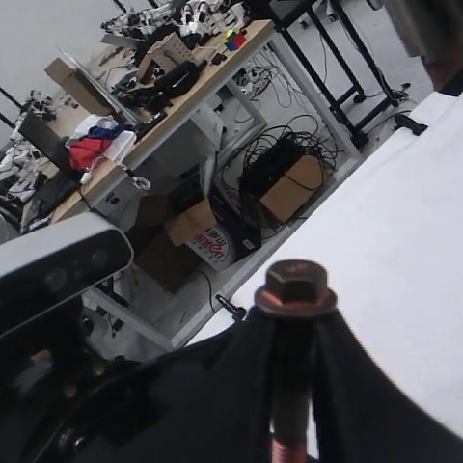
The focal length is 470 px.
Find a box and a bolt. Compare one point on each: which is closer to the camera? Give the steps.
Box: pixel (68, 77), depth ≈ 183.7 cm
Bolt: pixel (294, 291), depth ≈ 11.6 cm
Comparison: 11.6 < 183.7
Closer to the camera: bolt
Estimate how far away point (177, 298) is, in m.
2.213
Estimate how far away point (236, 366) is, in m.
0.087
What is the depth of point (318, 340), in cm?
10.1
